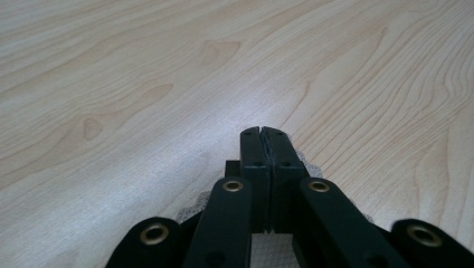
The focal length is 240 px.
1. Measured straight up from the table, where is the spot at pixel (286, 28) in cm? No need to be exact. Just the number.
0
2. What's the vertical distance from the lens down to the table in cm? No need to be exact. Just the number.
14
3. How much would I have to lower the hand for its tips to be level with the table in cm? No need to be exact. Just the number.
4
